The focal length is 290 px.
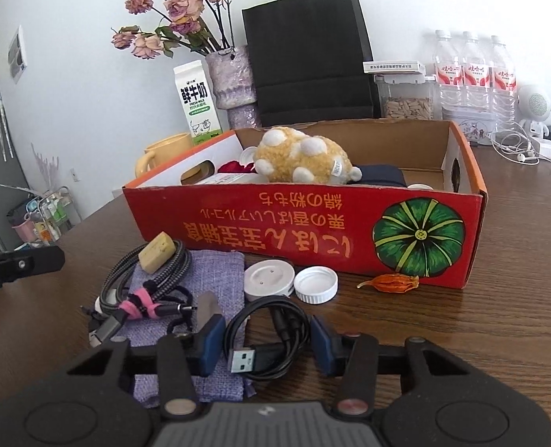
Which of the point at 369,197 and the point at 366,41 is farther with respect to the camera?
the point at 366,41

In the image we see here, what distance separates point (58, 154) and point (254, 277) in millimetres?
1829

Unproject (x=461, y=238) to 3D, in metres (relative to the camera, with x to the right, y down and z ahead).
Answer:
(0.110, 0.006, 0.149)

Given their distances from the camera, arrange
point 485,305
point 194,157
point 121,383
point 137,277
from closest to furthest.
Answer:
point 121,383 → point 485,305 → point 137,277 → point 194,157

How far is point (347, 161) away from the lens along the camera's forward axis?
0.859 feet

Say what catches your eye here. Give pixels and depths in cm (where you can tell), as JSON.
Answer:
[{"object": "red box", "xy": [307, 235], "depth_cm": 20.4}, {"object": "black cable", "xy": [263, 342]}]

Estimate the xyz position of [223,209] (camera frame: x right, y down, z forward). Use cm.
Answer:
(-4.1, -1.1, 22.8)

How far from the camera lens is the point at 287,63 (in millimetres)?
552

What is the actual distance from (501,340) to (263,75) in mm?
630

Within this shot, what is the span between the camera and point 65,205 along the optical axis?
1.48 m

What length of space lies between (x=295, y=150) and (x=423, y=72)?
35.5 cm

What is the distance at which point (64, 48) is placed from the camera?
3.098 ft

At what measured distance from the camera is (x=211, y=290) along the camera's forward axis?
0.20 m

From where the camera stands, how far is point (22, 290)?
294 millimetres

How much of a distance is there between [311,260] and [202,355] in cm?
13.7

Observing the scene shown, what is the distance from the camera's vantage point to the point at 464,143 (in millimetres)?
211

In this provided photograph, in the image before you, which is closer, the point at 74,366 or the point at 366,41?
the point at 74,366

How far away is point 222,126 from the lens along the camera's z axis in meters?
0.72
